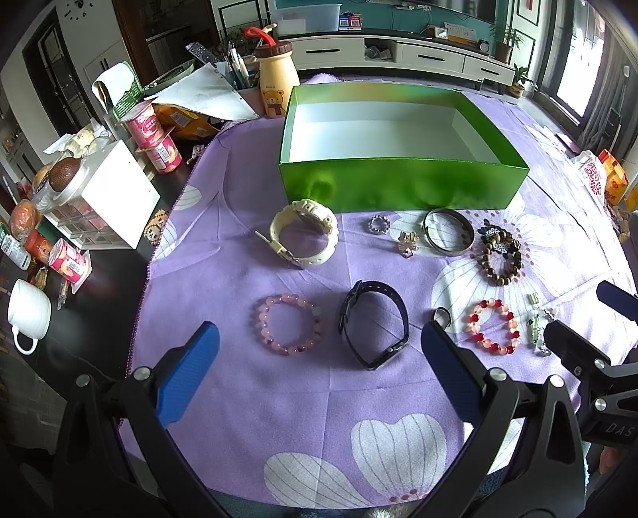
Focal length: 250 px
**Question:** Is the white watch near column 318, row 216 narrow enough to fit between gripper fingers that open to 3 centimetres?
**Answer:** No.

**Question:** Toward the black watch near column 362, row 286, how far does the white watch near column 318, row 216 need to go in each camera direction: left/right, up/down, forward/back?
**Answer:** 3.7 centimetres to the right, 6.0 centimetres down, 1.2 centimetres back.

**Question:** To be placed on the purple flowered cloth near column 311, row 428, does the white watch near column 318, row 216 have to go down or up in the frame?
**Answer:** Down.

